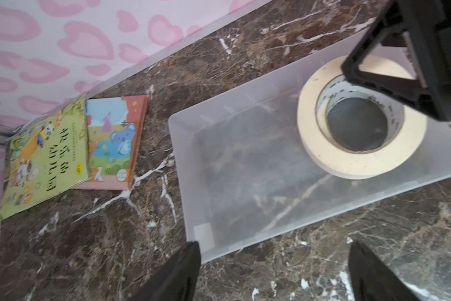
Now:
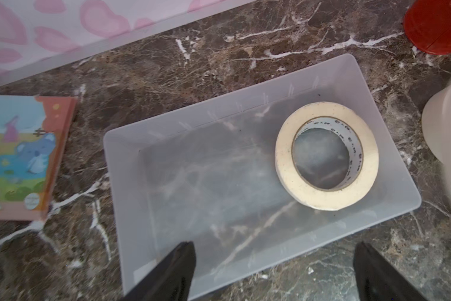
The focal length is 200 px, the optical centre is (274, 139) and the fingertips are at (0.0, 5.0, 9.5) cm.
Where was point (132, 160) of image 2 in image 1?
[189, 142]
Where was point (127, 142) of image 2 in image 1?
[185, 125]
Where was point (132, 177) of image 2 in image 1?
[190, 155]
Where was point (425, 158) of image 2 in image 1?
out of view
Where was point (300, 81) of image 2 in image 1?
[331, 57]
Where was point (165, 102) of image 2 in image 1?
[213, 93]
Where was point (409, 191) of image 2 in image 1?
out of view
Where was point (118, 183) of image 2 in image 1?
[181, 159]
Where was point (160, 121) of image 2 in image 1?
[208, 105]
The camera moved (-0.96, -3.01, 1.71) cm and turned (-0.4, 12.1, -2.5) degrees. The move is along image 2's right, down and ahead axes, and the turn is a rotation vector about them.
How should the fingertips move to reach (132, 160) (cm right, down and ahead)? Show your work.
Same point in image 1: (189, 142)
Lens distortion: small
Corrected for the turn = (189, 142) rotated by (0.4, -12.1, 2.5) degrees = (133, 136)
Disparity in y = 136 - 160 = -24 px
Pixels from centre = 136 - 139 = -3 px
Depth = (focal length * move down - pixels from centre * move ahead) / disparity = (200 * (-3.01) - (-3) * 1.71) / (-24) = (-602 - (-5.13)) / (-24) = -596.87 / (-24) = 24.9 cm
Right of the camera = (x - centre x) * depth / focal length = (132 - 274) * 24.9 / 200 = -17.7 cm
Down from the camera = (y - centre y) * depth / focal length = (160 - 139) * 24.9 / 200 = 2.6 cm
Offset = (right, down, depth) - fingertips = (-17.7, 2.6, 24.9) - (0.0, 5.0, 9.5) = (-17.7, -2.4, 15.4) cm
Would the fingertips close on that exact spot? no
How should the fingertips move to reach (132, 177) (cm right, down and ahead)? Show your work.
Same point in image 1: (190, 155)
Lens distortion: small
Corrected for the turn = (190, 155) rotated by (0.4, -12.1, 2.5) degrees = (134, 150)
Disparity in y = 150 - 177 = -27 px
Pixels from centre = 150 - 139 = 11 px
Depth = (focal length * move down - pixels from centre * move ahead) / disparity = (200 * (-3.01) - 11 * 1.71) / (-27) = (-602 - 18.81) / (-27) = -620.81 / (-27) = 23.0 cm
Right of the camera ~ -16.3 cm
Down from the camera ~ 4.1 cm
Offset = (right, down, depth) - fingertips = (-16.3, 4.1, 23.0) - (0.0, 5.0, 9.5) = (-16.3, -0.9, 13.5) cm
Would the fingertips close on that exact spot? no
